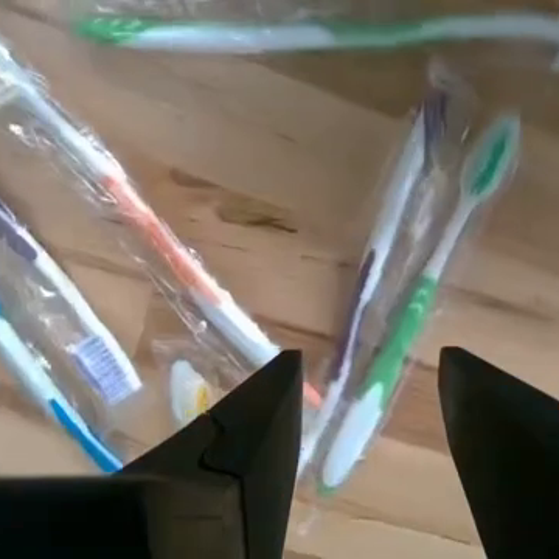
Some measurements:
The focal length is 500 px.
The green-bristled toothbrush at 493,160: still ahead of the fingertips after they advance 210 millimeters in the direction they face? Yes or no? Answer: no
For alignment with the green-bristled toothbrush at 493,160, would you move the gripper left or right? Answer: I'd say right.
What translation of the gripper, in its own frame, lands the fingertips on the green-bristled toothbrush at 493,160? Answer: It's 48 millimeters to the right, 32 millimeters up and 91 millimeters forward in the gripper's frame.
